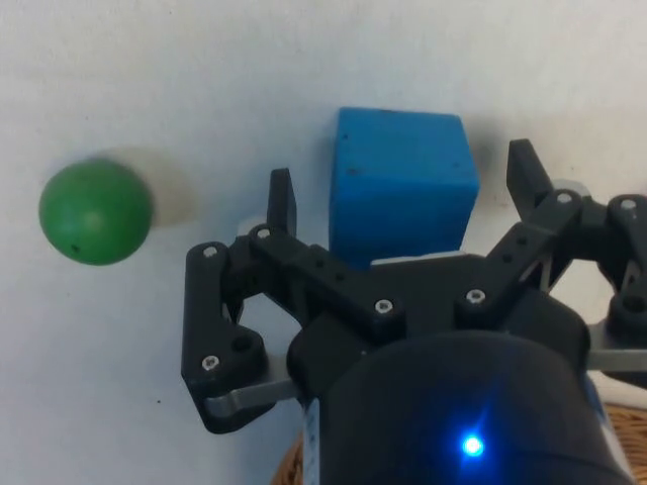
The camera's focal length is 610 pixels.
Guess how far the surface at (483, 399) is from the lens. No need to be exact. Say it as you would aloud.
Eleven centimetres.
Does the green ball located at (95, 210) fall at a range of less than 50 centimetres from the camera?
Yes.
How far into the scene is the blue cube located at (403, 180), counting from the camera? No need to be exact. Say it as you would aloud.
Twenty-one centimetres.
